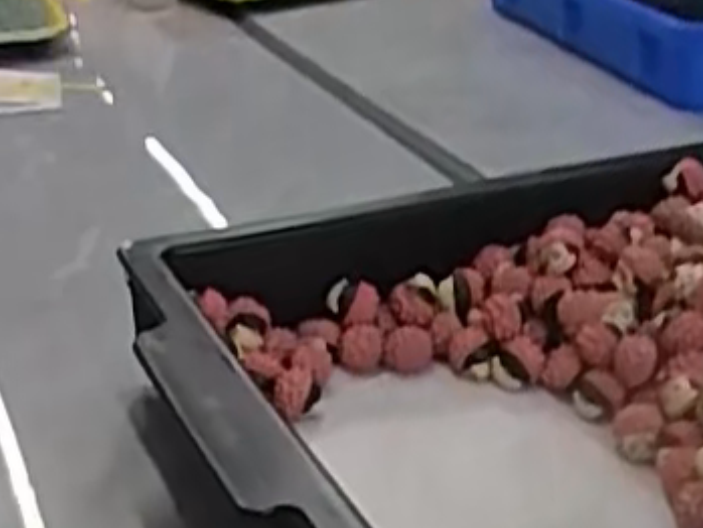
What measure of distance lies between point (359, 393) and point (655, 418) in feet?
0.40

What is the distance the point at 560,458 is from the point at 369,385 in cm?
9.2

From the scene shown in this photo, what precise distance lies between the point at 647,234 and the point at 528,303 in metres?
0.07

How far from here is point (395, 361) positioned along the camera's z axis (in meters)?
0.54

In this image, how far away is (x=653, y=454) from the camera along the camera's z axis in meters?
0.47

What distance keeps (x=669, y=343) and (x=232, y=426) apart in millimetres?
192

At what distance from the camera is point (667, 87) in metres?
0.89

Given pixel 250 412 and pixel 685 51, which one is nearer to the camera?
pixel 250 412

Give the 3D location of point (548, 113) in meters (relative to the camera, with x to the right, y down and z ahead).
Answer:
(0.147, -0.112, 0.943)

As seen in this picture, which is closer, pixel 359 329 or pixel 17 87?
pixel 359 329

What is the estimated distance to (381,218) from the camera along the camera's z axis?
0.54m

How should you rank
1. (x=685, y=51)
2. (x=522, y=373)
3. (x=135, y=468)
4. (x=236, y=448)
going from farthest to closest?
(x=685, y=51) → (x=522, y=373) → (x=135, y=468) → (x=236, y=448)

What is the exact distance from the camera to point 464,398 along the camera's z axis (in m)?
0.51

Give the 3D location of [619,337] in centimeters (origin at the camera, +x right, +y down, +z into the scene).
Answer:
(10.8, 3.0, 50.4)

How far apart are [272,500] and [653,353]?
0.20 meters

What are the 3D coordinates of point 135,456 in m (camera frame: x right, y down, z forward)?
(-0.080, 0.072, 0.471)

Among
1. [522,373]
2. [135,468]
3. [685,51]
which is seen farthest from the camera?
[685,51]

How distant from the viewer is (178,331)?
44.6 cm

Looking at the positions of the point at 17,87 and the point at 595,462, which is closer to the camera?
the point at 595,462

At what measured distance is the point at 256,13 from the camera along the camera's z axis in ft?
4.01

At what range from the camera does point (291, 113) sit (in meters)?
0.86

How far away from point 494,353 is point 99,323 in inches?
8.75

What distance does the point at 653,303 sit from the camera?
51.7cm
